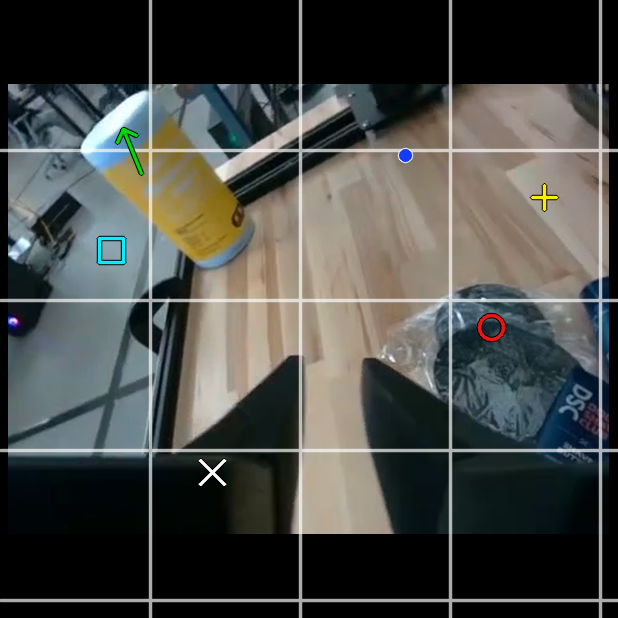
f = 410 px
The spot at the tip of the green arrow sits 436 mm from the camera.
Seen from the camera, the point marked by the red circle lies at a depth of 299 mm.
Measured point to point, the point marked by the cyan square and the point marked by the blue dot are 3282 mm apart.
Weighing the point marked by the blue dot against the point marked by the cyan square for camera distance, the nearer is the point marked by the blue dot.
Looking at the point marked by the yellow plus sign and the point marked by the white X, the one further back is the point marked by the yellow plus sign.
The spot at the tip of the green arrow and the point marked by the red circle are 418 mm apart.
